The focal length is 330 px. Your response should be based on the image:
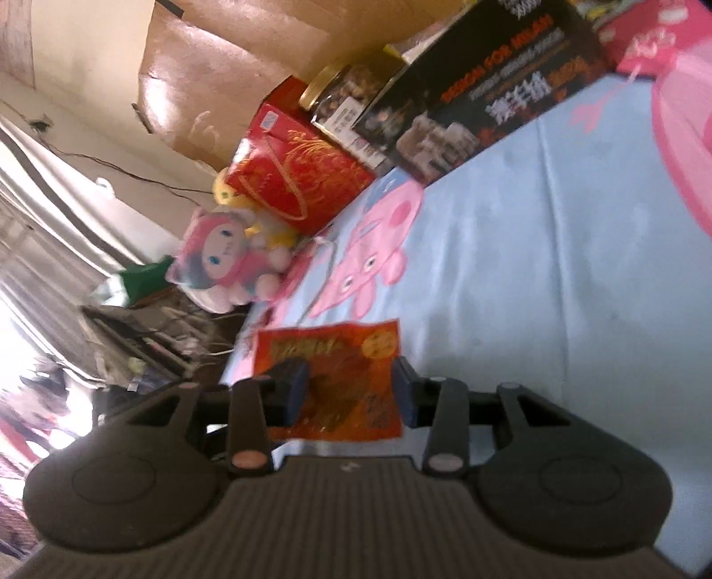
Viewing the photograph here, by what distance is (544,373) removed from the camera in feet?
0.323

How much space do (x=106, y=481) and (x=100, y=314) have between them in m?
0.931

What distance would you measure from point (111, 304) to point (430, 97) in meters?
1.011

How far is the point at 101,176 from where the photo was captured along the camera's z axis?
0.677 meters

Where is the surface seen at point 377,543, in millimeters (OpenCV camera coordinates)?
(4, 37, 37)

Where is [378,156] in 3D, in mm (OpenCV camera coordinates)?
(37, -163, 393)

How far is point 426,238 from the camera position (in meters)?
0.221

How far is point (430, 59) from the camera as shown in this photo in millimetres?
173

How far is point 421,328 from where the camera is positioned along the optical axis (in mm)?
174

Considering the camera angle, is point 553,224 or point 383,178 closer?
point 553,224

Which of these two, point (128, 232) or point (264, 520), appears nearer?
point (264, 520)

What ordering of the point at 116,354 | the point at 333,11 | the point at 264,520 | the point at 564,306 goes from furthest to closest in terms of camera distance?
the point at 116,354, the point at 333,11, the point at 564,306, the point at 264,520

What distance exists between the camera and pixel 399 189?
1.064ft

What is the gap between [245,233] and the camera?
572mm

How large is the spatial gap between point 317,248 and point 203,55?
0.424 meters

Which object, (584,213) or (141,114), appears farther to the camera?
(141,114)

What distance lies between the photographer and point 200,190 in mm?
793

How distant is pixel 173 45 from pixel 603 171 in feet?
2.228

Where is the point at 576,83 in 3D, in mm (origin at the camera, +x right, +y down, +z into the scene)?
(139, -124, 138)

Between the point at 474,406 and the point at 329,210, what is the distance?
1.528 ft

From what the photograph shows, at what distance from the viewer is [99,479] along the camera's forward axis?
0.131 feet

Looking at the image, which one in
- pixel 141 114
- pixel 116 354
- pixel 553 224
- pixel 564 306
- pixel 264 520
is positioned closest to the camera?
pixel 264 520

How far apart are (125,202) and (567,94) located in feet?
3.022
